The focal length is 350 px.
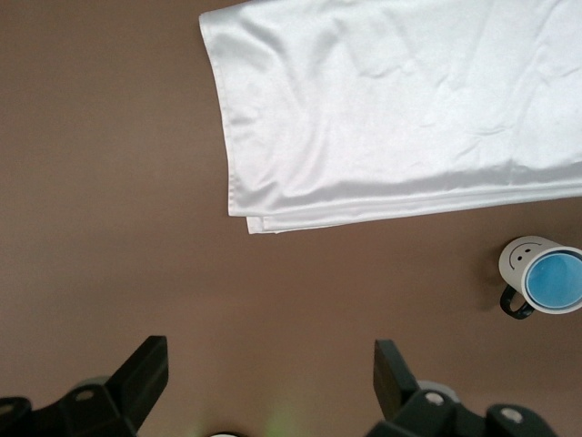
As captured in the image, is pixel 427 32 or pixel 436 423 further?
pixel 427 32

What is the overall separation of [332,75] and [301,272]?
32.1cm

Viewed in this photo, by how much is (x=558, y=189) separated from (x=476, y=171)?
121mm

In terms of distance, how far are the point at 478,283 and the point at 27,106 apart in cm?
82.7

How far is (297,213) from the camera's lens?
22.76 inches

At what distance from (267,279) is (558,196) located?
472 millimetres

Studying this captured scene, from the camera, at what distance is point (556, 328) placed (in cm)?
56.5

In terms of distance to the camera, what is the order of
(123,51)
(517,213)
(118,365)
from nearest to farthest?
(517,213) < (123,51) < (118,365)

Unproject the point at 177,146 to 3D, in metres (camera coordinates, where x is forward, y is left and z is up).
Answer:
(0.592, 0.195, 0.128)

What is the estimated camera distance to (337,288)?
1.973 feet

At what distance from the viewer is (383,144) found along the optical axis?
54.4 cm

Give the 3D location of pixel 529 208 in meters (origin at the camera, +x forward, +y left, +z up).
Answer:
(0.535, -0.361, 0.021)

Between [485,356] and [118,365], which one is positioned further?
[118,365]

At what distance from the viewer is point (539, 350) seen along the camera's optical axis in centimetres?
57.6

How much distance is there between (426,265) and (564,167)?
243 mm

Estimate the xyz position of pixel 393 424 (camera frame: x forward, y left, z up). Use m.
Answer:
(0.092, -0.026, -0.053)

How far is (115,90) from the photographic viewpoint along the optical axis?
0.589m

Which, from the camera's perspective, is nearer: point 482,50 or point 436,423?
point 436,423

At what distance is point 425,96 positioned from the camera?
0.525 meters

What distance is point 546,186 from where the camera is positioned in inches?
20.49

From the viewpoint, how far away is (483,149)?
0.525 meters

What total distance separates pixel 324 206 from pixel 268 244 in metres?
0.116

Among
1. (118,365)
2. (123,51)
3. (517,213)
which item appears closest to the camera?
(517,213)
